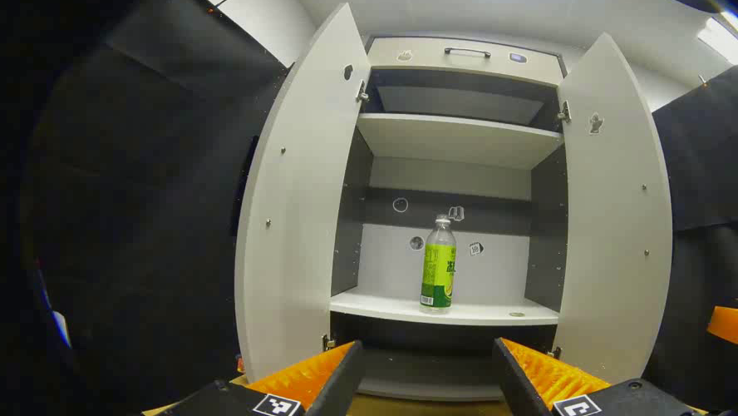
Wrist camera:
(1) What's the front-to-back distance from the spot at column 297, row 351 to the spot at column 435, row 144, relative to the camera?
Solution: About 32.4 cm.
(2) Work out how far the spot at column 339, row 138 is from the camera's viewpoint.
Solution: 45.9 cm or so.
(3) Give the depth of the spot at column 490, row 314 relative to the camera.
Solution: It's roughly 43.4 cm from the lens.
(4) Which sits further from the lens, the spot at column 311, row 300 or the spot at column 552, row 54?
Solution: That's the spot at column 552, row 54.
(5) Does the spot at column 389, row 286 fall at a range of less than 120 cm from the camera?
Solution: Yes
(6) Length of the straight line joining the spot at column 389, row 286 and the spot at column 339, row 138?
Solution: It's about 46.6 cm.
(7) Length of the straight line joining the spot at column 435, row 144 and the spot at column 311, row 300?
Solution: About 49.5 cm apart.
